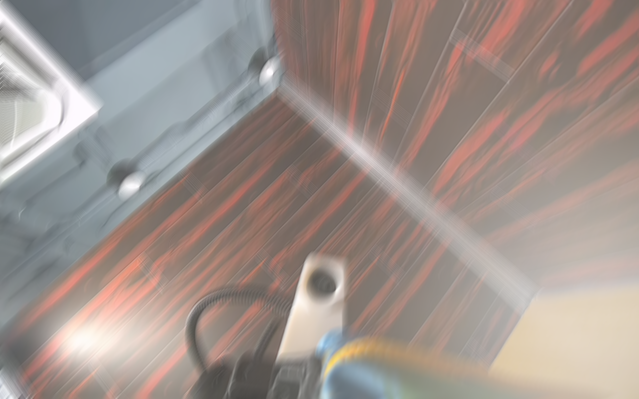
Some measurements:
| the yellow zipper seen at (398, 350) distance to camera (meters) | 0.089 |
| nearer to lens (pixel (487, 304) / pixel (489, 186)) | pixel (489, 186) |
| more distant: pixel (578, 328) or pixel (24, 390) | pixel (24, 390) |
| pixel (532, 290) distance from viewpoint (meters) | 0.778 |
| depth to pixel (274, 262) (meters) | 0.831 |
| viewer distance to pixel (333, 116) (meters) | 0.953 |
